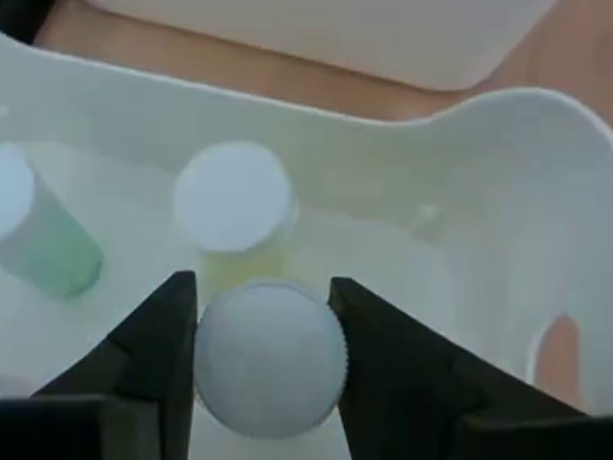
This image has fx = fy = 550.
Range to the white-capped bottle near (266, 359)?
8.7cm.
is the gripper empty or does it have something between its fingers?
something is between its fingers
Give me the range from the camera to the green bottle near (12, 221).
11.7cm.
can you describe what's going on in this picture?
a dark two-fingered gripper is reaching down over a white plastic bin, with a round white-topped item between its fingers. two more white-capped containers are in the bin, one with a green body and one yellowish. the bin sits on a brownish surface, with part of another pale container or tray at the top.
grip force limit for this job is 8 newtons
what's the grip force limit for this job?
8 newtons
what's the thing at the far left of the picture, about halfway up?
a small green bottle with a white cap
